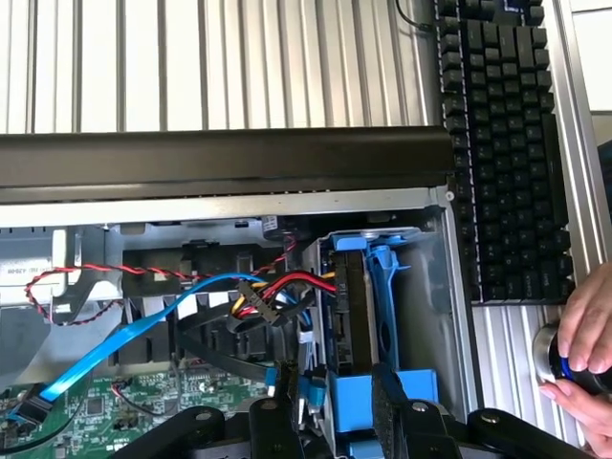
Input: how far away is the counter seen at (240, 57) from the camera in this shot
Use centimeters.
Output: 38.0
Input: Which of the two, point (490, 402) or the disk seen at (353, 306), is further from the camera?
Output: point (490, 402)
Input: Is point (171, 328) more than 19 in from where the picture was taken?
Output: no
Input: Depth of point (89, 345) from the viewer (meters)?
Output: 0.314
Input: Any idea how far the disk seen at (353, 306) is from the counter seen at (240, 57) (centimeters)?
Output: 29.6
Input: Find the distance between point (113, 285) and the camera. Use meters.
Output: 0.235
